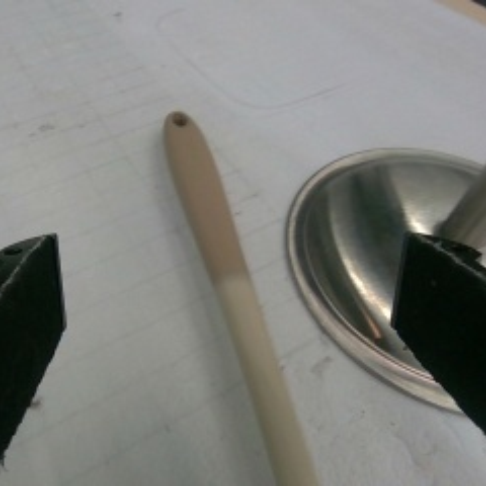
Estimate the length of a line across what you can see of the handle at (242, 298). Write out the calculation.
True span ≈ 1.6 cm
Endpoints: (221, 306), (255, 295)
Span in pixels = √((255 − 221)² + (306 − 295)²) = 36 px
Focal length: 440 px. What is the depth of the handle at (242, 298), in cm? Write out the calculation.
Distance = focal length × true span ÷ span in pixels = 440 × 1.6 ÷ 36 = 19.6 cm
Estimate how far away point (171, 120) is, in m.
0.248
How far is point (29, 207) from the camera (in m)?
0.224
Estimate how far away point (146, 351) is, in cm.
17.7
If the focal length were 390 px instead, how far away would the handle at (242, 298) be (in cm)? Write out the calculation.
Distance = focal length × true span ÷ span in pixels = 390 × 1.6 ÷ 36 = 17.3 cm
